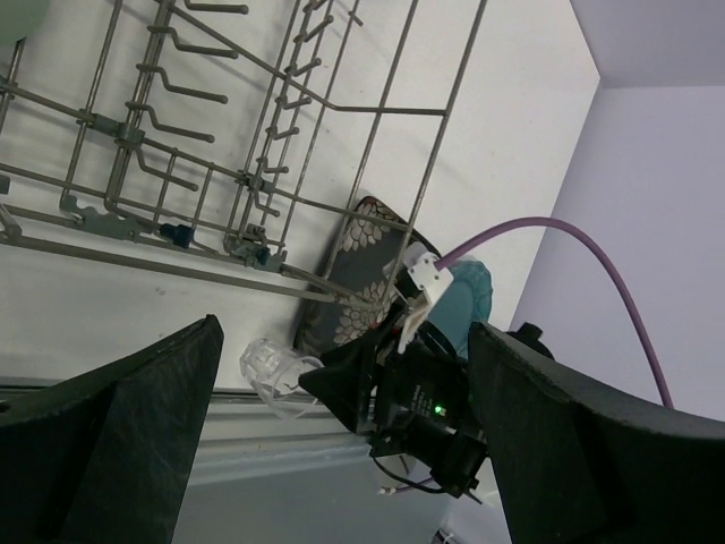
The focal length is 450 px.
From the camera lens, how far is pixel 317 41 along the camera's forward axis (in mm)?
413

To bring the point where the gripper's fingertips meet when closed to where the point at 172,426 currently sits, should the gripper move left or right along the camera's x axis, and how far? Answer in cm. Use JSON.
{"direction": "left", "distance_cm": 4.2}

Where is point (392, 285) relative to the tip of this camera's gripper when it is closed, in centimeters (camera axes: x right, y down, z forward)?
(2.9, -1.0, 17.6)

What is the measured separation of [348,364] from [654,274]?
694 millimetres

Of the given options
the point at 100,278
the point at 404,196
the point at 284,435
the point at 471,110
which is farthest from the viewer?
the point at 471,110

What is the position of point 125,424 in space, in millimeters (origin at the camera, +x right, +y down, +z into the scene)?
(-48, 30, 89)

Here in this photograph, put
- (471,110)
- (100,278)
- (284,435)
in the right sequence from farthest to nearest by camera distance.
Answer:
(471,110) → (284,435) → (100,278)

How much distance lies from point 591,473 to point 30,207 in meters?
0.352

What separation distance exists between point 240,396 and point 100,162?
0.263m

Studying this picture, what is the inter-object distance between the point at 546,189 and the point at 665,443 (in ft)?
2.877

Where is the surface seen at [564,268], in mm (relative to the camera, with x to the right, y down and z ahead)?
(415, -14, 900)

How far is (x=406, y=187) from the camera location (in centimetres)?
56.0

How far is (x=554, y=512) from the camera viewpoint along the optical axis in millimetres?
82

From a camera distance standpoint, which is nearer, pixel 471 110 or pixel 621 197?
pixel 471 110

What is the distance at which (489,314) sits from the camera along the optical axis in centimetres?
82.3

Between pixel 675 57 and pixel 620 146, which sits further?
pixel 620 146

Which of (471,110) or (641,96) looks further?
(641,96)

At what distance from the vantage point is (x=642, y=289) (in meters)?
0.802

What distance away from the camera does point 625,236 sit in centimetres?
83.9

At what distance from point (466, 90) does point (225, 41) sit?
0.351m

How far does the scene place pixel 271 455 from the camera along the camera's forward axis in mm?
515

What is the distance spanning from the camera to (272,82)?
39.1 centimetres

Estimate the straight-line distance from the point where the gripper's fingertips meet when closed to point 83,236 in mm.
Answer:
266

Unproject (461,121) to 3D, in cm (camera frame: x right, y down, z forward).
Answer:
(13.7, -20.9, 60.4)

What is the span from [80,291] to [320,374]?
203mm

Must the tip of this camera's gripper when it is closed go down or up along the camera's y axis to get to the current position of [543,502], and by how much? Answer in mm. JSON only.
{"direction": "down", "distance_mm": 27}

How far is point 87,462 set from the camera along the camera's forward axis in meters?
0.078
